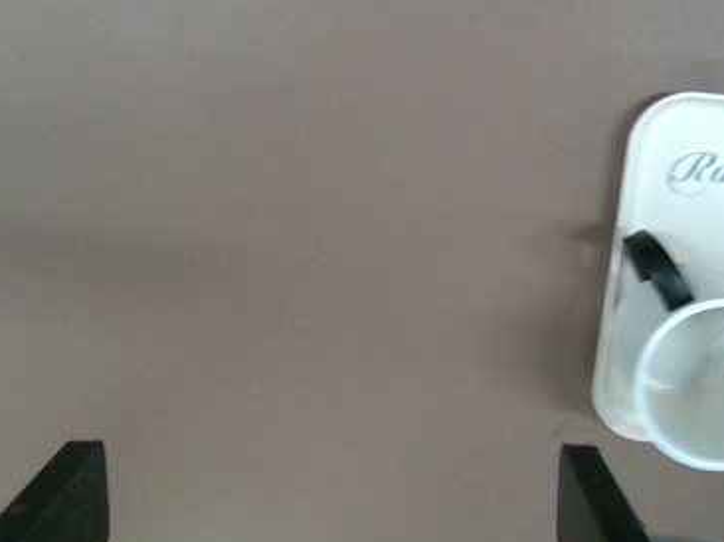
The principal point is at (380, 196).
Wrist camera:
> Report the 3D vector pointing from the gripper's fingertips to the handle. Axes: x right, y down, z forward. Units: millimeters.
(156, -30, 252)
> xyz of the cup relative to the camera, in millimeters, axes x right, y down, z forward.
(217, 110, 483)
